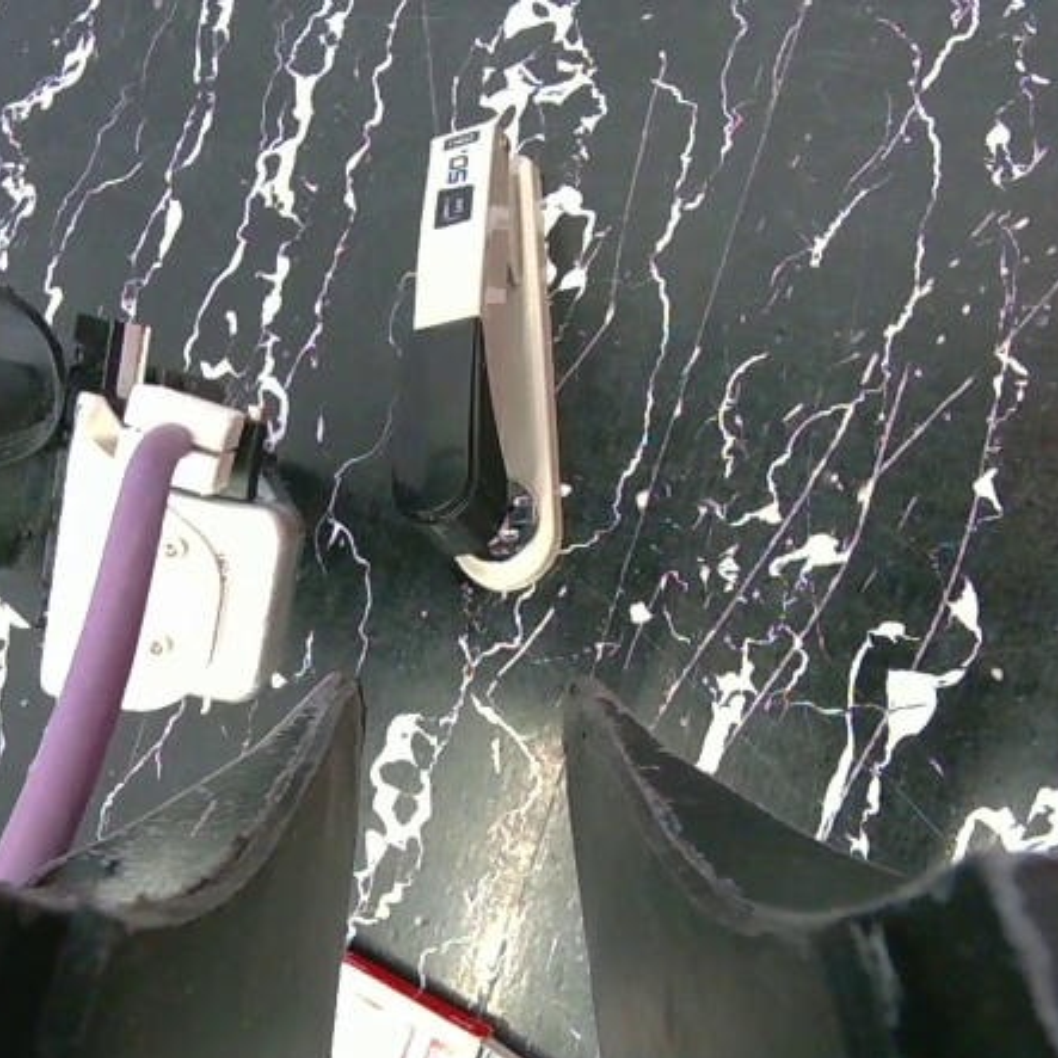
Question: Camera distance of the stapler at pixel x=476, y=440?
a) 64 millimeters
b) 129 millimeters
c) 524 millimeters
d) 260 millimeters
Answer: d)

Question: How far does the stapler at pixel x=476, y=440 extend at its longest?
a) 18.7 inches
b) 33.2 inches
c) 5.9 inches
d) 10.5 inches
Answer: c)

